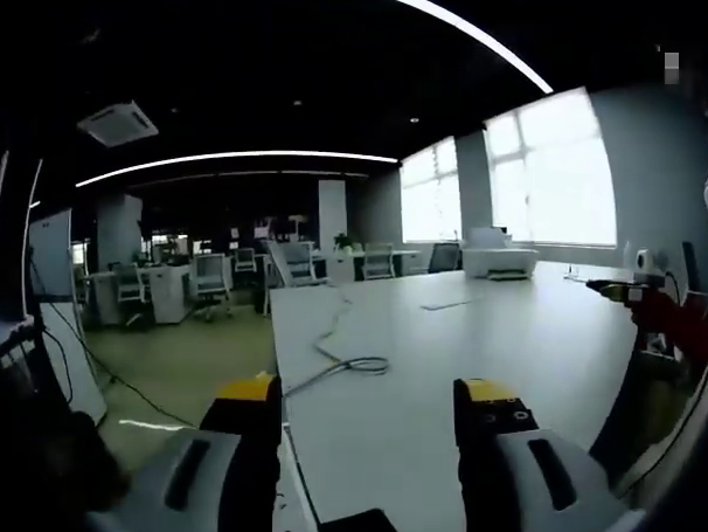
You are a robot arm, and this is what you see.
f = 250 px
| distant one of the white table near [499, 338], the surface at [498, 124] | the surface at [498, 124] |
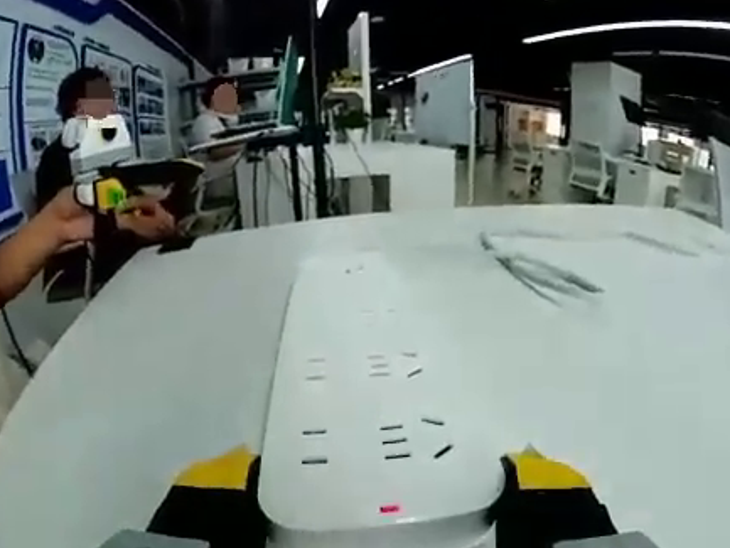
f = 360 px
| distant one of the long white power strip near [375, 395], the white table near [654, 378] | the white table |
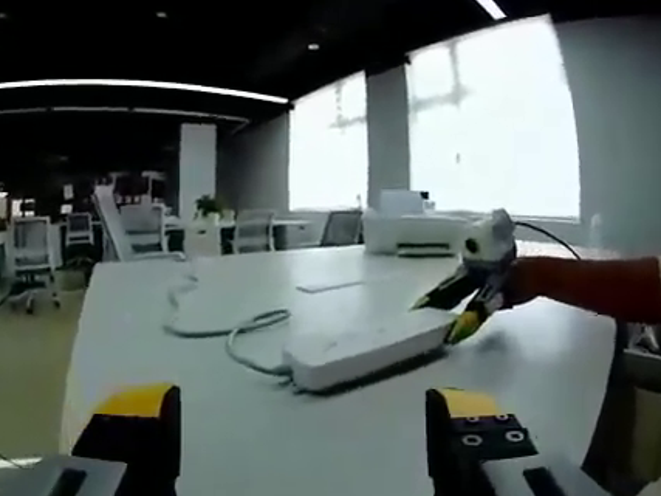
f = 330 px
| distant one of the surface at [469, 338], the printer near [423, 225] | the printer near [423, 225] |
